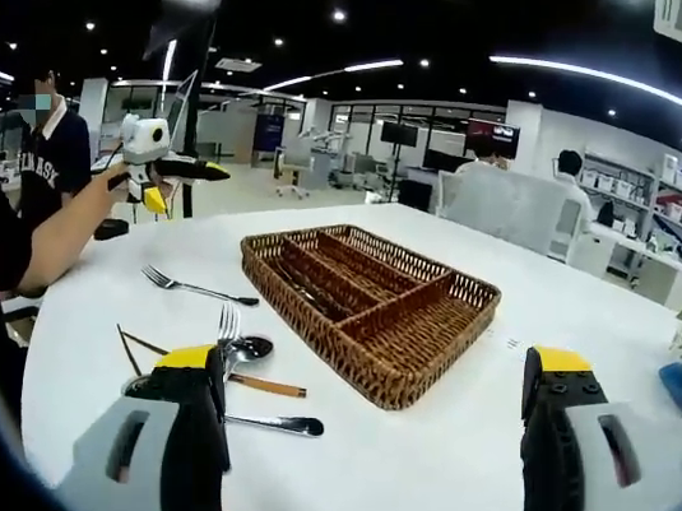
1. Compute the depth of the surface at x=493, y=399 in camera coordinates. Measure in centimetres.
22.6 centimetres
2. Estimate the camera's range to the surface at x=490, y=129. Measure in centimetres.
237.0 centimetres
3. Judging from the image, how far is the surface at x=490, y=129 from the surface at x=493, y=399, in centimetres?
299.9 centimetres
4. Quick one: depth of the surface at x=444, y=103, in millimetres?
4894 millimetres
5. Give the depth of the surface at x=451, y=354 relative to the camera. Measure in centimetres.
24.8 centimetres
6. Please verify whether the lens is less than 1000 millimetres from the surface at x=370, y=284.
yep
